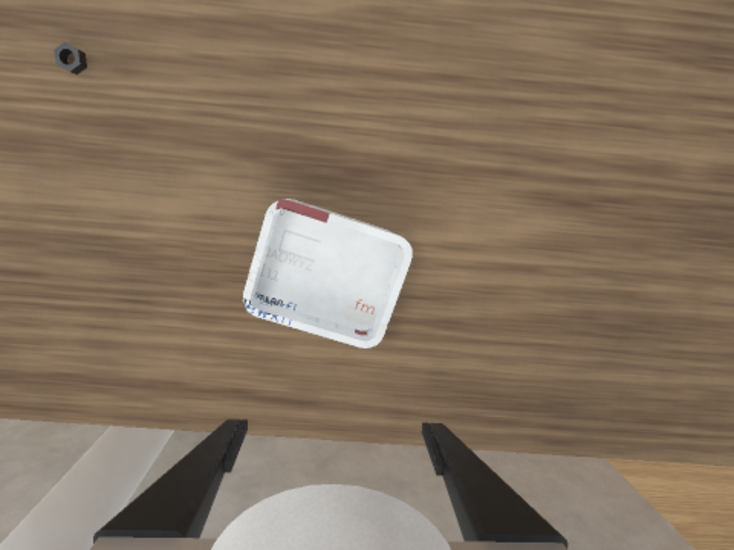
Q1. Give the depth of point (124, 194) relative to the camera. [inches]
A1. 11.3 inches

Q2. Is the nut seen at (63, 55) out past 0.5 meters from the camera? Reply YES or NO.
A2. NO

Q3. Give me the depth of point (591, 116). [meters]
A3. 0.304 meters

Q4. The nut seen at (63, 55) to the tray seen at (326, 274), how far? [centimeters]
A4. 23.6 centimeters

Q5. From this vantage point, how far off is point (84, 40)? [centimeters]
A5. 26.3 centimeters

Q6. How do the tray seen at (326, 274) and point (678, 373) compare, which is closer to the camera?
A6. the tray seen at (326, 274)

